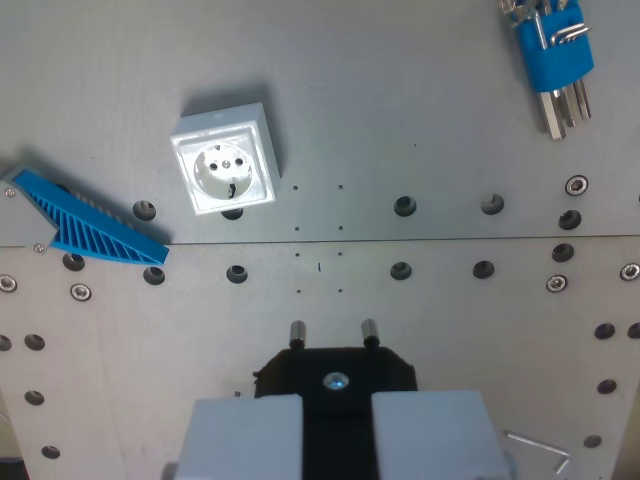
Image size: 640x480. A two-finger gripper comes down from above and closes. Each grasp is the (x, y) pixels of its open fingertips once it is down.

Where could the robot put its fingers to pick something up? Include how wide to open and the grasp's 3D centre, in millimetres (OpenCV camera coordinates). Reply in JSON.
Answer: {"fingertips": [[174, 166], [284, 145]], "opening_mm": 82, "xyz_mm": [-67, -65, 448]}

